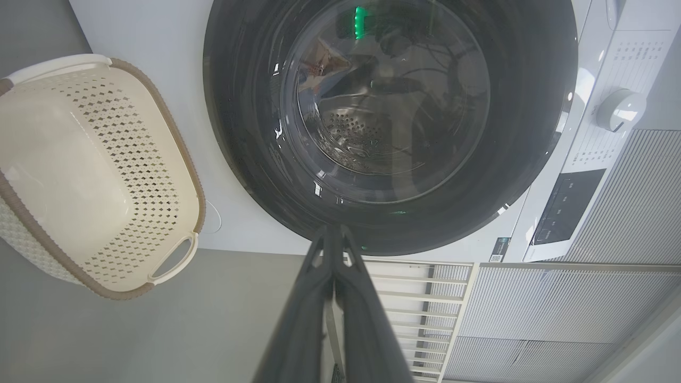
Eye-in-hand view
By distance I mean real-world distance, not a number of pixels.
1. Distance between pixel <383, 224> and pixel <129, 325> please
Roughly 46.1 centimeters.
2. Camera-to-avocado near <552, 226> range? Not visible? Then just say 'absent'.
absent
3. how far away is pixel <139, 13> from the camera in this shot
The camera is 31.8 centimeters from pixel <139, 13>.
